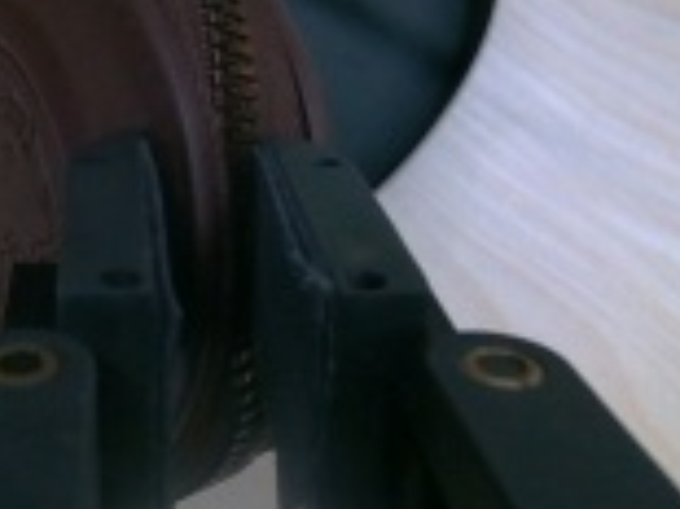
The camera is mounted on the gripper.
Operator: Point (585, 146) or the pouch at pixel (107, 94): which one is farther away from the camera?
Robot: point (585, 146)
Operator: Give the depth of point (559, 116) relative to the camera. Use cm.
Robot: 26.5 cm
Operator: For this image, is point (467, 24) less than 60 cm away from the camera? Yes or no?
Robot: yes
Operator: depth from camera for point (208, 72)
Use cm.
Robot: 11.3 cm
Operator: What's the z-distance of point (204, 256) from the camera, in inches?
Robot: 4.3 in
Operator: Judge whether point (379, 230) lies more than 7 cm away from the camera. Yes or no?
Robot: yes
